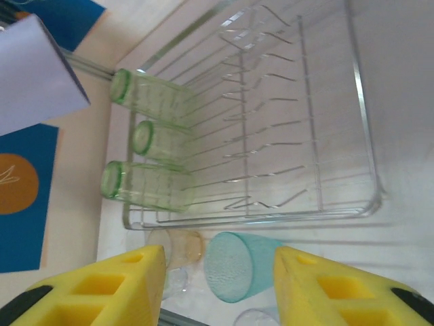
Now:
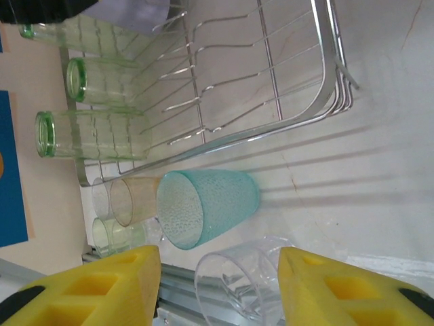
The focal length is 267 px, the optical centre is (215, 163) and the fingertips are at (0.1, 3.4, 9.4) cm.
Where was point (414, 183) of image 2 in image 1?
[430, 276]
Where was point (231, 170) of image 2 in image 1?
[269, 237]
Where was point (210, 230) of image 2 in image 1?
[256, 287]
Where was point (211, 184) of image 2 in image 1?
[259, 248]
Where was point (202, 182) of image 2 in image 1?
[253, 245]
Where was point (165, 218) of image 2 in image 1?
[209, 271]
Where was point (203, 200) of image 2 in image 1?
[254, 260]
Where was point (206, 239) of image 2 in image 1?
[249, 295]
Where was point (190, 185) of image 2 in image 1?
[244, 247]
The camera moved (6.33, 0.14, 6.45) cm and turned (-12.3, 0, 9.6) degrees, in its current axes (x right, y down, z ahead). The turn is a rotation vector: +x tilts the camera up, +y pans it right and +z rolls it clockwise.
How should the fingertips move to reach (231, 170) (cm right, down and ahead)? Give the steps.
In image 1: (269, 237)
Lens distortion: small
Corrected for the turn = (269, 237) rotated by (12.3, 0, -9.6) degrees = (274, 169)
Shift in x = 274 - 231 = 43 px
Pixels from centre = 274 - 215 = 59 px
Depth = (focal length * move right - pixels from centre * move ahead) / shift = (267 * 6.33 - 59 * 6.45) / 43 = (1690.11 - 380.55) / 43 = 1309.56 / 43 = 30.5 cm
Right of the camera = (x - centre x) * depth / focal length = (231 - 215) * 30.5 / 267 = 1.8 cm
Down from the camera = (y - centre y) * depth / focal length = (170 - 163) * 30.5 / 267 = 0.8 cm
Offset = (right, down, depth) - fingertips = (1.8, 0.8, 30.5) - (0.1, 3.4, 9.4) = (1.7, -2.6, 21.1) cm
Between the fingers? no
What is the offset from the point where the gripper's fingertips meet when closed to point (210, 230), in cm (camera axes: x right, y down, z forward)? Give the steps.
In image 1: (256, 287)
Lens distortion: small
Corrected for the turn = (256, 287) rotated by (12.3, 0, -9.6) degrees = (267, 215)
Shift in x = 267 - 210 = 57 px
Pixels from centre = 267 - 215 = 52 px
Depth = (focal length * move right - pixels from centre * move ahead) / shift = (267 * 6.33 - 52 * 6.45) / 57 = (1690.11 - 335.4) / 57 = 1354.71 / 57 = 23.8 cm
Right of the camera = (x - centre x) * depth / focal length = (210 - 215) * 23.8 / 267 = -0.4 cm
Down from the camera = (y - centre y) * depth / focal length = (230 - 163) * 23.8 / 267 = 6.0 cm
Offset = (right, down, depth) - fingertips = (-0.4, 6.0, 23.8) - (0.1, 3.4, 9.4) = (-0.5, 2.6, 14.4) cm
Between the fingers? no
